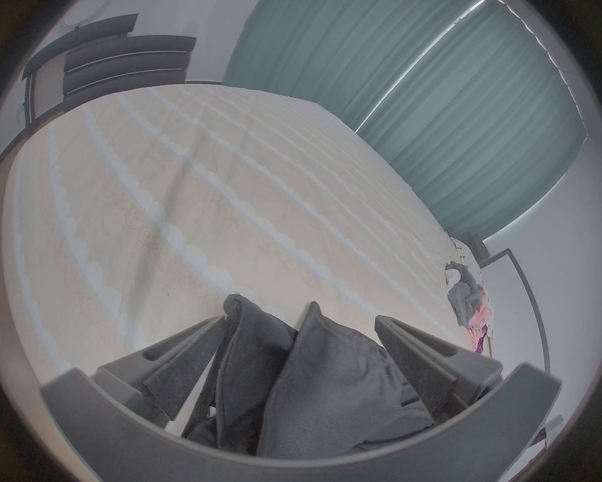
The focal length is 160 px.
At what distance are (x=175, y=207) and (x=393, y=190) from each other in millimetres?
720

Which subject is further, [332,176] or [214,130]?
[332,176]

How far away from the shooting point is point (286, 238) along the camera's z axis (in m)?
0.189

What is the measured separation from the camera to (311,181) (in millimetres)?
284

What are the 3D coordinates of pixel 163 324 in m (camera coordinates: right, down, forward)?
(-0.100, 0.060, 0.088)

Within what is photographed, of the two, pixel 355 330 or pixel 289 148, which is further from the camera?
pixel 289 148

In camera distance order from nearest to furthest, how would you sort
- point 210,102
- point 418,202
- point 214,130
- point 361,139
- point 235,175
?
point 235,175
point 214,130
point 210,102
point 418,202
point 361,139

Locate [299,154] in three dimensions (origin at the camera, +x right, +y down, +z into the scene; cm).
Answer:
(-0.3, -18.5, 32.3)

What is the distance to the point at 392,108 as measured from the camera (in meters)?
0.974

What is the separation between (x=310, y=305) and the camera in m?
0.160

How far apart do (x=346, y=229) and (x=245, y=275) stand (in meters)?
0.183

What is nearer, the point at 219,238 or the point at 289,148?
the point at 219,238

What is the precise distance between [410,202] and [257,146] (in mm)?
763

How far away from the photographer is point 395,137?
1110 mm

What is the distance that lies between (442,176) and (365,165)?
1.180 metres

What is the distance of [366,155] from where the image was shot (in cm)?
68.7

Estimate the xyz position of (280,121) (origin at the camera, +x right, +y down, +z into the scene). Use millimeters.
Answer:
(-57, -327, 384)

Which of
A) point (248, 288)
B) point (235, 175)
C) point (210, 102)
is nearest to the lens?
point (248, 288)

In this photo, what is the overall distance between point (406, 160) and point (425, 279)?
1.299m

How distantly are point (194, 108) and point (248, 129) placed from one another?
126 millimetres

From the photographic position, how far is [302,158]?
12.41 inches

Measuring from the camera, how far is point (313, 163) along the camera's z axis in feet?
1.079

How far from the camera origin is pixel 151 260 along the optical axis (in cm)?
10.3
